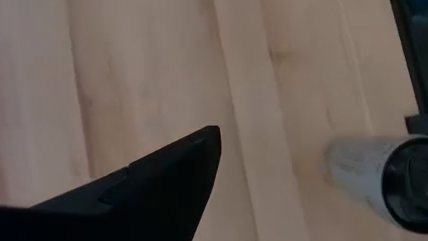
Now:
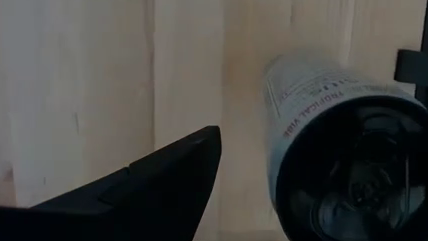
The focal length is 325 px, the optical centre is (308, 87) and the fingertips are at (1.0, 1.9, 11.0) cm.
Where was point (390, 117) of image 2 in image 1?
[420, 149]
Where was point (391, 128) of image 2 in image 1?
[423, 154]
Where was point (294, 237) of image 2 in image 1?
[403, 225]
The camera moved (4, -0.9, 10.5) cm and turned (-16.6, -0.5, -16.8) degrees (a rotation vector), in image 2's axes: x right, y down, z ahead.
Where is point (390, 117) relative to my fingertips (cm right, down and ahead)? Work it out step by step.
In image 1: (420, 149)
Lens distortion: small, but the parallax is too slight for a reliable depth
Depth: about 9.3 cm
Right of the camera = (x - centre x) * depth / focal length = (390 - 308) * 9.3 / 325 = 2.3 cm
Down from the camera = (y - centre y) * depth / focal length = (117 - 87) * 9.3 / 325 = 0.9 cm
Offset = (right, down, depth) - fingertips = (2.3, 0.9, 9.3) - (1.0, 1.9, 11.0) = (1.3, -1.0, -1.7) cm
Would the fingertips close on that exact spot? maybe
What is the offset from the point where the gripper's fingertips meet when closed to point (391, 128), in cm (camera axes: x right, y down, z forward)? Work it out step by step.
In image 1: (423, 154)
Lens distortion: small, but the parallax is too slight for a reliable depth
Depth: about 9.4 cm
Right of the camera = (x - centre x) * depth / focal length = (391 - 308) * 9.4 / 325 = 2.4 cm
Down from the camera = (y - centre y) * depth / focal length = (128 - 87) * 9.4 / 325 = 1.2 cm
Offset = (right, down, depth) - fingertips = (2.4, 1.2, 9.4) - (1.0, 1.9, 11.0) = (1.4, -0.7, -1.6) cm
Would the fingertips close on that exact spot? maybe
